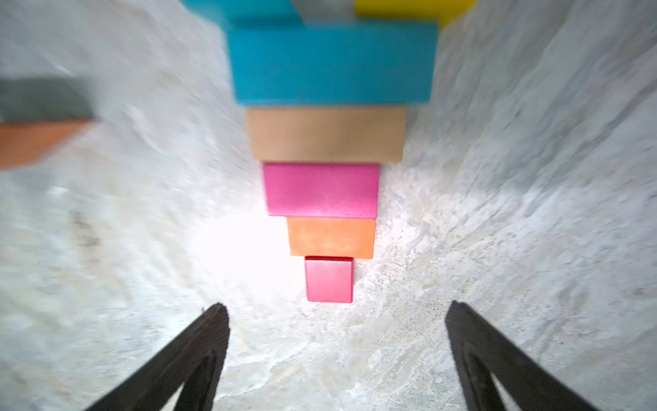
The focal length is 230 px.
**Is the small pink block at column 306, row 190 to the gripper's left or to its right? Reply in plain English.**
Relative to my fingers, the small pink block at column 306, row 190 is on my left.

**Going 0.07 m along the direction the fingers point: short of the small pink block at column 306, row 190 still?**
No

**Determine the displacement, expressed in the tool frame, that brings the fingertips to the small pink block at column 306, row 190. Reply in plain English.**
In the gripper frame, the offset from the fingertips to the small pink block at column 306, row 190 is 0.014 m left, 0.041 m up and 0.044 m forward.

